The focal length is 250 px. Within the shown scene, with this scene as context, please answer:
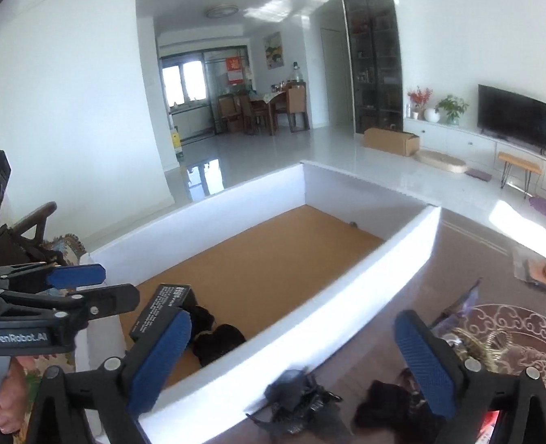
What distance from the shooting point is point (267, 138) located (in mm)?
4028

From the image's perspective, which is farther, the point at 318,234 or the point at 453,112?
the point at 453,112

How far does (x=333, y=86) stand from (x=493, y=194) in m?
3.589

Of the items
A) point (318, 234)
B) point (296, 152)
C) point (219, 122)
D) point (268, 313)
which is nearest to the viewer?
point (268, 313)

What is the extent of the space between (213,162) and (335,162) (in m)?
1.602

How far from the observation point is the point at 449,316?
0.230 metres

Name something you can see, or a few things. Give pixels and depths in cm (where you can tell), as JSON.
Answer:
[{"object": "box wall", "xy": [327, 298], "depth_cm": 19.4}, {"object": "patterned glass table", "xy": [530, 326]}]

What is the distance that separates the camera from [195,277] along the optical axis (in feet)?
1.301

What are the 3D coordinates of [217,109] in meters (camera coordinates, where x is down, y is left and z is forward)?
(-2.468, 1.233, 5.001)

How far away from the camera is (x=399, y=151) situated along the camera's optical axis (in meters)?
2.482

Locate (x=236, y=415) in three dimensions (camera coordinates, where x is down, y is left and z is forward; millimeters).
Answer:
(176, 37, 178)

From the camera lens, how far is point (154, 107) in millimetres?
2776

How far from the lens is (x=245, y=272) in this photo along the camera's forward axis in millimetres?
390

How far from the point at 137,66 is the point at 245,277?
1.963 meters

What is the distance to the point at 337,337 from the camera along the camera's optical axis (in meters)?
0.231

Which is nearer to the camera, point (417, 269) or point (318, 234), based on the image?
point (417, 269)

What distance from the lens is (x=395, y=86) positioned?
251.2cm

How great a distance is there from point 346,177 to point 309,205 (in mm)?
133
